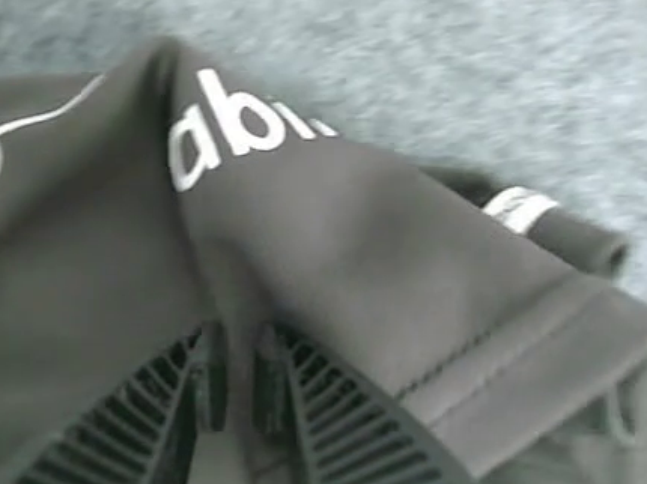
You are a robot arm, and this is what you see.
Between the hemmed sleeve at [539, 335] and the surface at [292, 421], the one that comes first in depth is the surface at [292, 421].
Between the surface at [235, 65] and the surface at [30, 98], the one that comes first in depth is the surface at [30, 98].
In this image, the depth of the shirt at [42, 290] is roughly 15.3 cm.
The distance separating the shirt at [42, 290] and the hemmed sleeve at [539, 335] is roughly 10.7 cm.
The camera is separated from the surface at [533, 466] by 14.7 cm.
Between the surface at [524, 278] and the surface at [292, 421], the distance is 6.1 cm.
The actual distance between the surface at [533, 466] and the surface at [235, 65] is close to 12.1 cm.
